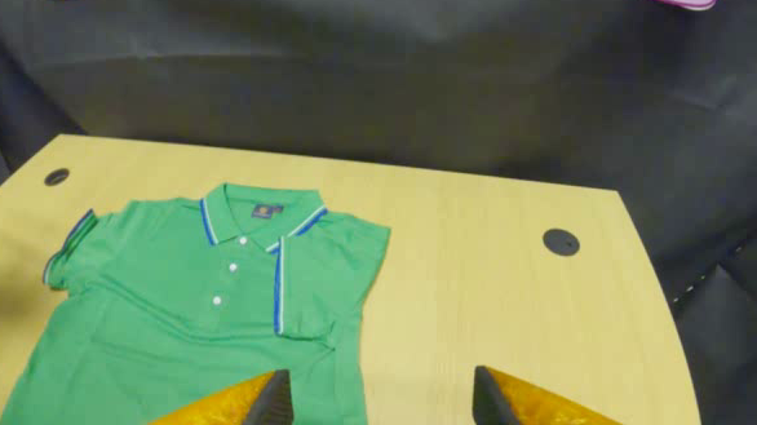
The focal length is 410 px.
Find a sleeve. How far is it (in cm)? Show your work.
Position in the image: (331, 260)
Edge pixels: (277, 274), (374, 281)
Size in the image = sqrt((374 - 277)**2 + (281 - 274)**2) = 97 px
True size ~ 10.9 cm
Distance from the camera = focal length * true size / size in the image = 410 * 10.9 / 97 = 46.1 cm
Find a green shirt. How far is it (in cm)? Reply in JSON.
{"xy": [216, 282], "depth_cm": 43.8}
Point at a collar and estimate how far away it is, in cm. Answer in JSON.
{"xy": [302, 202], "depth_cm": 56.2}
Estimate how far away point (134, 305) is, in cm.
39.0
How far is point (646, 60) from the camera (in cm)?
44.9
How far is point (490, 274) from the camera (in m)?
0.464
